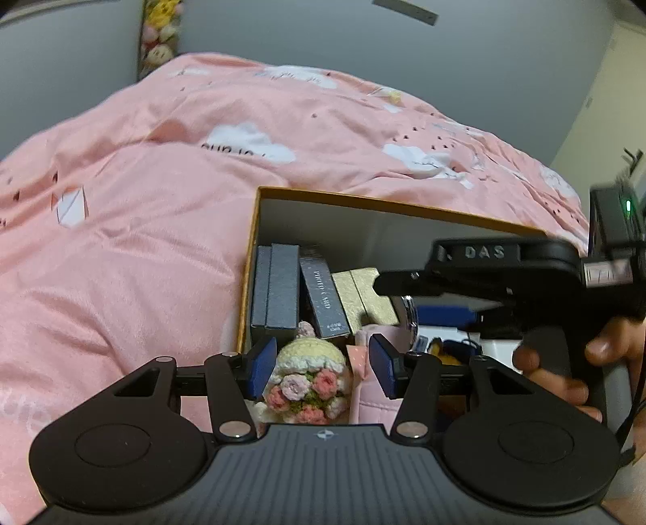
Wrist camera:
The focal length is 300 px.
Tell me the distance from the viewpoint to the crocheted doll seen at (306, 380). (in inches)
Approximately 7.0 inches.
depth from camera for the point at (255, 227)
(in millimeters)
Approximately 212 millimeters.
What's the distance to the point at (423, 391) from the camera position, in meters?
Approximately 0.075 meters.
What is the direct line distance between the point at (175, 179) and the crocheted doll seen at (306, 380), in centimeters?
Approximately 26.2 centimeters.
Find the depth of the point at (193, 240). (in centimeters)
Approximately 23.3 centimeters.
